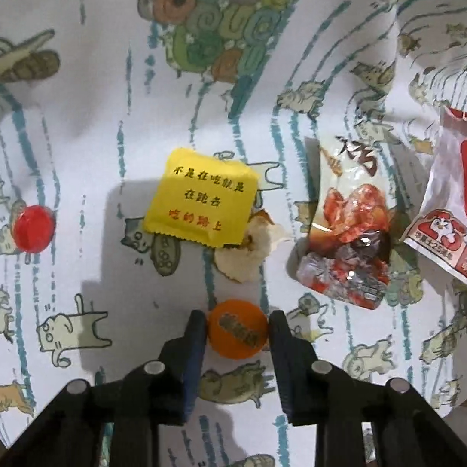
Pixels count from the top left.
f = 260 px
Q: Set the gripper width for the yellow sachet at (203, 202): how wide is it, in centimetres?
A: 5.7 cm.
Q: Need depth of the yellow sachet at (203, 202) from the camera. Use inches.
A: 5.8 in.
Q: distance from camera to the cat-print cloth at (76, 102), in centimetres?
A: 10.3 cm.
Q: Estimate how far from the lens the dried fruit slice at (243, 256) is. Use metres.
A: 0.150 m.
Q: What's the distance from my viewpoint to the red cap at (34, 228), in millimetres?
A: 129 mm.
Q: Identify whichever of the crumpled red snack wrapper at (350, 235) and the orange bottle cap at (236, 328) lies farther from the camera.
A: The crumpled red snack wrapper.
